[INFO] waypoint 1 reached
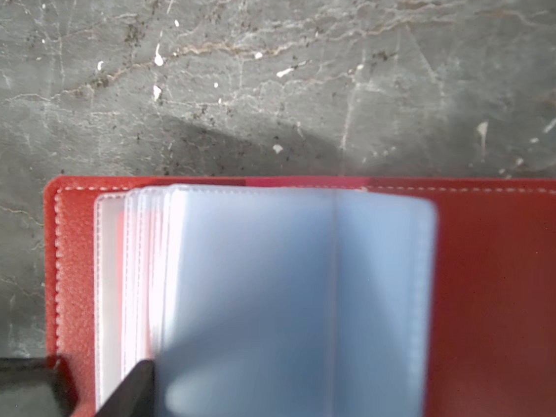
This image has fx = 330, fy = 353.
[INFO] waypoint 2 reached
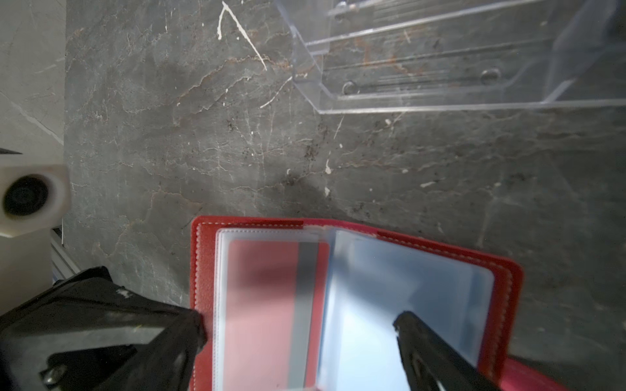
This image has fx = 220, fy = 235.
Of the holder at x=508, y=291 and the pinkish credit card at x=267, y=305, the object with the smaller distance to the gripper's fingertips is the pinkish credit card.
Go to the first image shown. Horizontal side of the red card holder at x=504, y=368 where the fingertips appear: left
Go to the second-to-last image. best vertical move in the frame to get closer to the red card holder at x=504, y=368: up
